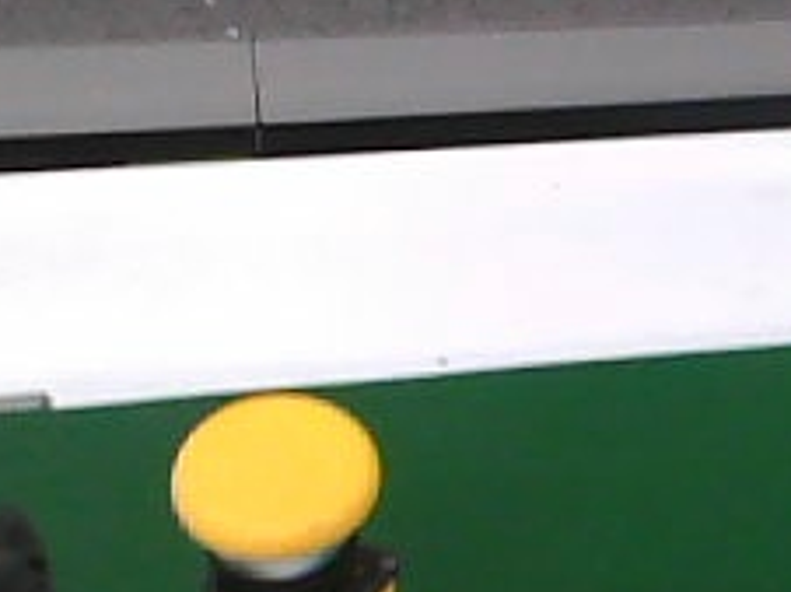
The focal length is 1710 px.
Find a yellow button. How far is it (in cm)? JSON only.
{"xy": [274, 478], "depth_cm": 32.4}
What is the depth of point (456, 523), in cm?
40.3
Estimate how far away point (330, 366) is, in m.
0.53
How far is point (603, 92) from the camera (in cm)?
62.0
